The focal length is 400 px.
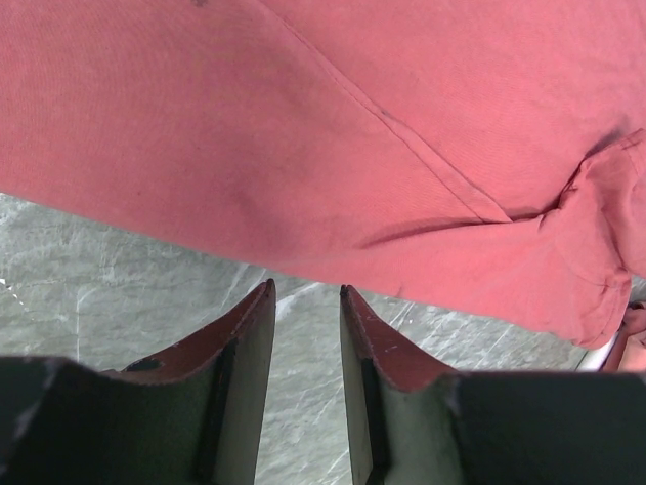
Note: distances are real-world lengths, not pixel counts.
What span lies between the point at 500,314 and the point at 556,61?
0.223 metres

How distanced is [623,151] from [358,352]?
36.4 centimetres

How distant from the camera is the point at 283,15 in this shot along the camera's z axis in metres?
0.178

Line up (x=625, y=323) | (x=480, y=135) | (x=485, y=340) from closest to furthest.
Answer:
(x=480, y=135), (x=485, y=340), (x=625, y=323)

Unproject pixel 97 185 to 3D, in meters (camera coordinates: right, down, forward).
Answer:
(-0.098, -0.025, 0.173)

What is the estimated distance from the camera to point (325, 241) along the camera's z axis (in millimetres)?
244

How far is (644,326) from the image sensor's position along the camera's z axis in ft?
1.663

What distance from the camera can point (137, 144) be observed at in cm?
17.3

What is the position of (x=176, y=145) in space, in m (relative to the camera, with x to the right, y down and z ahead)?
(-0.066, -0.044, 0.181)

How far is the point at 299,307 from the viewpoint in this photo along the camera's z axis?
26.1cm

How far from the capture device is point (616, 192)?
1.175ft

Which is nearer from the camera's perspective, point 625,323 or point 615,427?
point 615,427

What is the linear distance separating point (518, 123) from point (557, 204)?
108mm

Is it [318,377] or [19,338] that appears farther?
[318,377]

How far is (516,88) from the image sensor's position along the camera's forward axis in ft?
0.855

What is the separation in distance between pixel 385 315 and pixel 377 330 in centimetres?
21.4

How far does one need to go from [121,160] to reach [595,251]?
43.7 cm

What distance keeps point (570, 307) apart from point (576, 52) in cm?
26.3

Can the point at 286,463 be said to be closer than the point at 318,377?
No

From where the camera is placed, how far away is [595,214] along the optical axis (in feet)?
1.245

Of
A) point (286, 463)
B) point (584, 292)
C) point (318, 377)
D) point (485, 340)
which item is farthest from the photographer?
point (584, 292)

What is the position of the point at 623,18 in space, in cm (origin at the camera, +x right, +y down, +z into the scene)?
(21.0, -15.6, 27.8)

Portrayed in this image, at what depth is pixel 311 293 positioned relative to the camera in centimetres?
26.1
